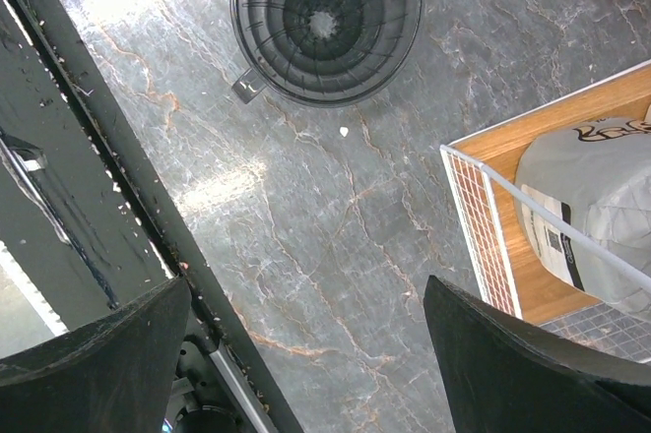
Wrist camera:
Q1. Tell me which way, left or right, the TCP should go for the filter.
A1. Right.

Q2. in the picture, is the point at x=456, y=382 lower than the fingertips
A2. Yes.

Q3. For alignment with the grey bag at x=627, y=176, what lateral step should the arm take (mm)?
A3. Right: 177 mm.

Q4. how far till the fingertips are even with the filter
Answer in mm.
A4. About 207 mm.

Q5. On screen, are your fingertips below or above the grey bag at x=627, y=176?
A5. Below.

